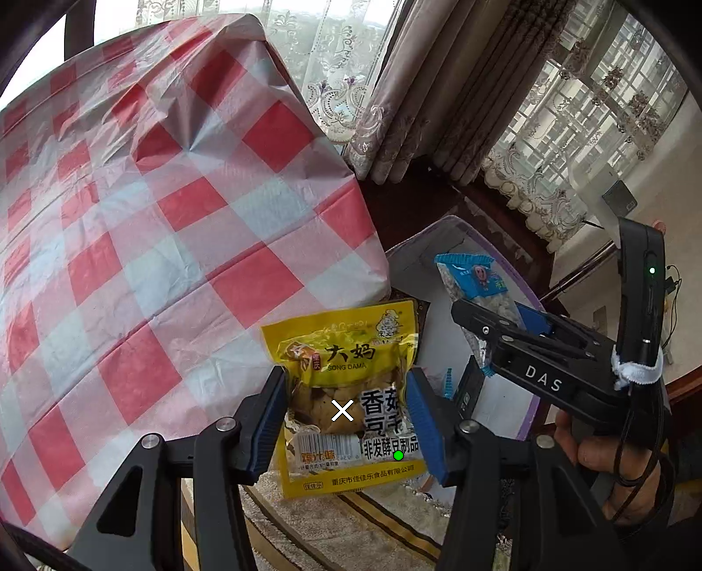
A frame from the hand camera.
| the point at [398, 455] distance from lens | 105 mm |
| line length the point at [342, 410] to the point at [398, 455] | 33 mm |
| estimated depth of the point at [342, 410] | 109 mm |
